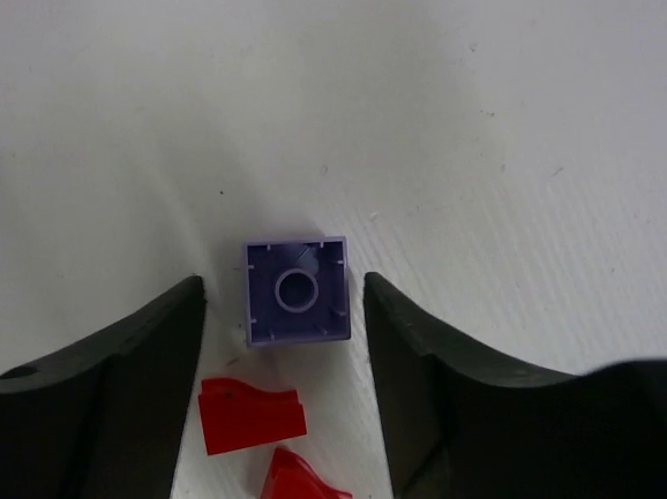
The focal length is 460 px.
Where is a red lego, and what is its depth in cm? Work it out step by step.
Pixel: (242, 415)
Edge pixels: (200, 418), (298, 401)
Size in pixels = √((298 - 200)² + (418 - 401)²) = 99 px
True size ≈ 3.1 cm
Depth = focal length × true size / size in pixels = 460 × 3.1 / 99 = 14.4 cm
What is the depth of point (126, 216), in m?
0.15
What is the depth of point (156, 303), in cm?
11.6
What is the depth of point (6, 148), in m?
0.15
